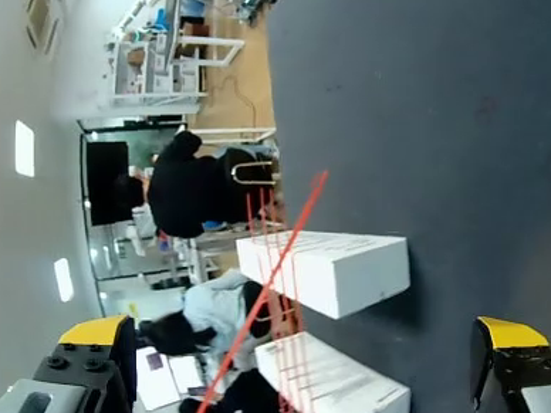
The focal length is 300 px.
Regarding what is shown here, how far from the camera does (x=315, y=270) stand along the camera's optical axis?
0.987 feet

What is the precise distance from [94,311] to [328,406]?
20.795 feet

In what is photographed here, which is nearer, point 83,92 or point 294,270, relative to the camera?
point 294,270

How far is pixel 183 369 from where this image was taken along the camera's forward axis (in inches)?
90.58

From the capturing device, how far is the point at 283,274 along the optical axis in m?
0.372

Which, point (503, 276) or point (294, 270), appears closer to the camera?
point (503, 276)

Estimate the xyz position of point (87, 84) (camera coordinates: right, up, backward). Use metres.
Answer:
(-3.058, 1.876, -3.804)

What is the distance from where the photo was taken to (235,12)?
2.962 metres

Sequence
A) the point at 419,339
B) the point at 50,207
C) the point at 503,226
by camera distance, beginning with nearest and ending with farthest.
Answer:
the point at 503,226 < the point at 419,339 < the point at 50,207

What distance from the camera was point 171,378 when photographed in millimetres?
2214

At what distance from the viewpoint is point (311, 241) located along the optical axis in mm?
396

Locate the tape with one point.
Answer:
(269, 293)

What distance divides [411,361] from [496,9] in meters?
0.416

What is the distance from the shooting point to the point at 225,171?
154.5cm

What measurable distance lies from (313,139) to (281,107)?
0.414 feet

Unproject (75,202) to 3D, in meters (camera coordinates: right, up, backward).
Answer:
(-3.898, 0.037, -4.894)

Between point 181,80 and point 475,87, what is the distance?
188.08 inches

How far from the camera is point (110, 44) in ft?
12.496
